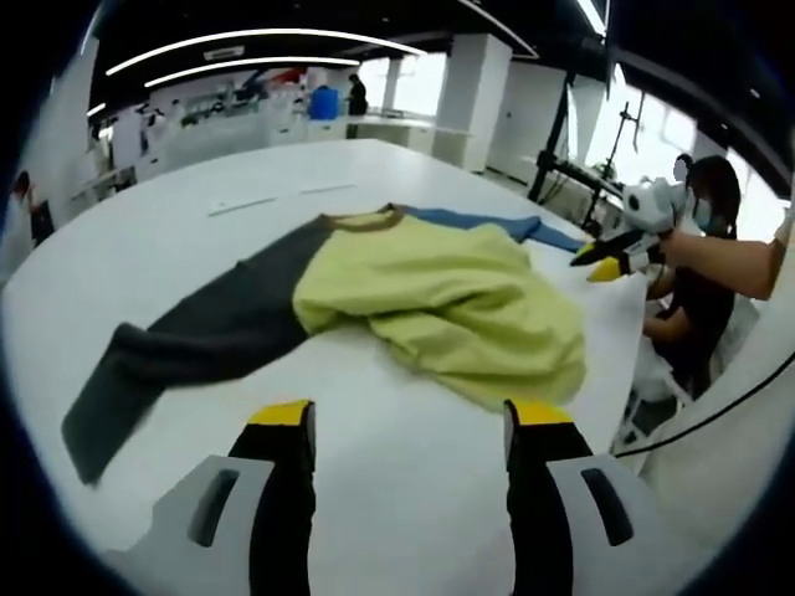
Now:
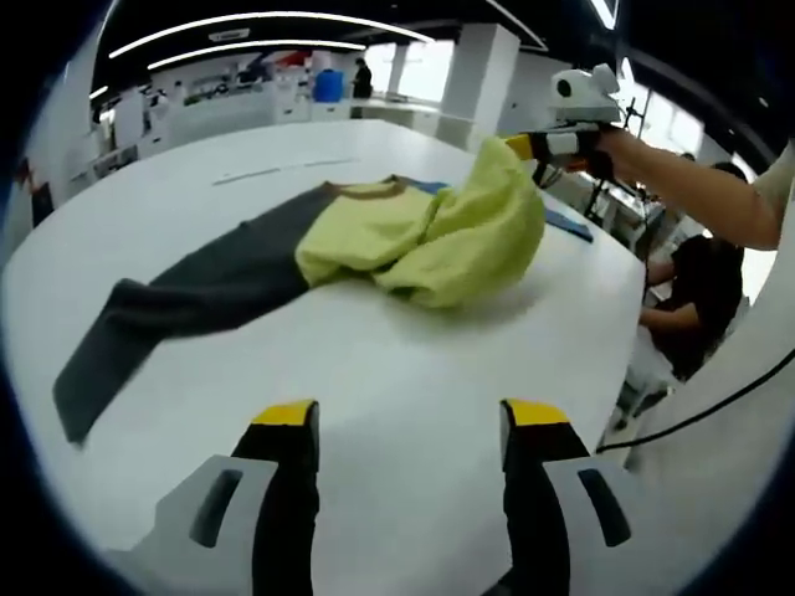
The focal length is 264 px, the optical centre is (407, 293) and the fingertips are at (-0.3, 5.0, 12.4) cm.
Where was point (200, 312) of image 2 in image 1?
[200, 360]
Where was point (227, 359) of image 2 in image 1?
[231, 409]
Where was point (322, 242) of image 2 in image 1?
[319, 284]
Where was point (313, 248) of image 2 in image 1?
[310, 292]
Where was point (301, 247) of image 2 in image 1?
[298, 291]
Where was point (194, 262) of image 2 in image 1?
[191, 306]
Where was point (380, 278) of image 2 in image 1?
[378, 325]
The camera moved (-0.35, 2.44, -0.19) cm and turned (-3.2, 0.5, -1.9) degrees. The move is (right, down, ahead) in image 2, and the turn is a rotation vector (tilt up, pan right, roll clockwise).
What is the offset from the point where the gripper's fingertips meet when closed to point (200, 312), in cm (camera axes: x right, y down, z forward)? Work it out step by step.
In image 1: (200, 360)
Lens distortion: too large to triangulate
Depth by eye ≈ 15.6 cm
Right of the camera ≈ -15.9 cm
Down from the camera ≈ 1.5 cm
Offset = (right, down, depth) - fingertips = (-15.9, 1.5, 15.6) - (-0.3, 5.0, 12.4) = (-15.6, -3.5, 3.2) cm
Between the fingers? no
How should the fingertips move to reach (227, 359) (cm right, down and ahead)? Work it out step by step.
In image 1: (231, 409)
Lens distortion: too large to triangulate
Depth by eye ≈ 14.5 cm
Right of the camera ≈ -12.2 cm
Down from the camera ≈ 4.5 cm
Offset = (right, down, depth) - fingertips = (-12.2, 4.5, 14.5) - (-0.3, 5.0, 12.4) = (-11.9, -0.5, 2.1) cm
Between the fingers? no
